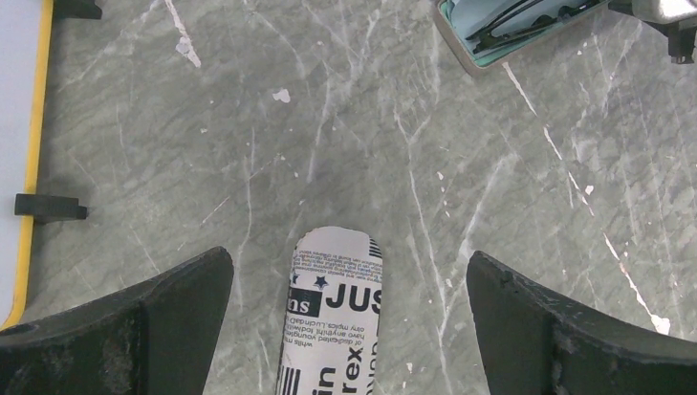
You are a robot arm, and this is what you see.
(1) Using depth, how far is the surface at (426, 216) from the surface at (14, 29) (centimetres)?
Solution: 30.0 centimetres
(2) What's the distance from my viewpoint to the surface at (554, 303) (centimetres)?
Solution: 9.3 centimetres
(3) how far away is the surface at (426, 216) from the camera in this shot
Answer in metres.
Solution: 0.315 metres
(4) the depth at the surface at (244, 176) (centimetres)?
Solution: 30.6 centimetres
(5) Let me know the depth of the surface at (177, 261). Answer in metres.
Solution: 0.291 metres
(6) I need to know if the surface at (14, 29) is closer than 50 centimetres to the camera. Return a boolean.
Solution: True
